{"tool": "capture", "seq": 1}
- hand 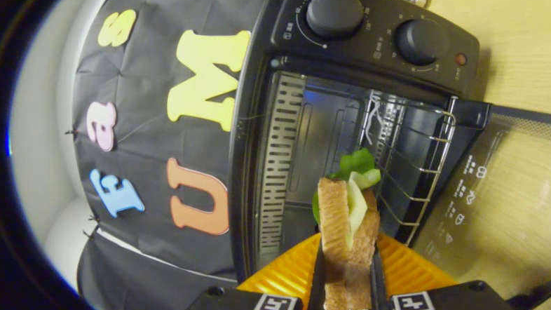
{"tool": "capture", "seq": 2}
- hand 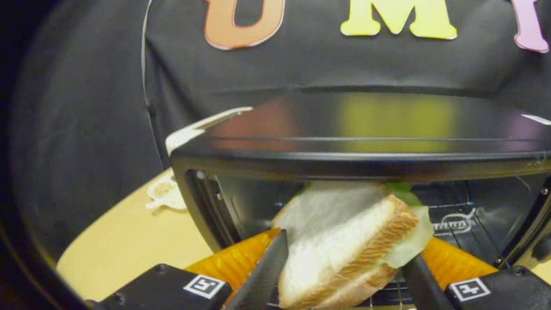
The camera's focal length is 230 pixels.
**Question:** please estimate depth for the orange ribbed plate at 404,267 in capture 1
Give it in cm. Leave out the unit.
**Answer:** 7.7

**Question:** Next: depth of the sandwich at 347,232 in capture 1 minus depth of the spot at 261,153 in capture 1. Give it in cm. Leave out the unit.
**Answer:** -5.9

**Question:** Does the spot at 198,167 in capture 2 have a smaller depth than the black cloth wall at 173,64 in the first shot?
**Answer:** Yes.

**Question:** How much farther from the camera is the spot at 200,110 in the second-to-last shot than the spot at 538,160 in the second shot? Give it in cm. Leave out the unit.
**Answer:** 60.8

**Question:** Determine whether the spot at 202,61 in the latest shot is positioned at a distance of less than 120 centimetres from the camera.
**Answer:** Yes.

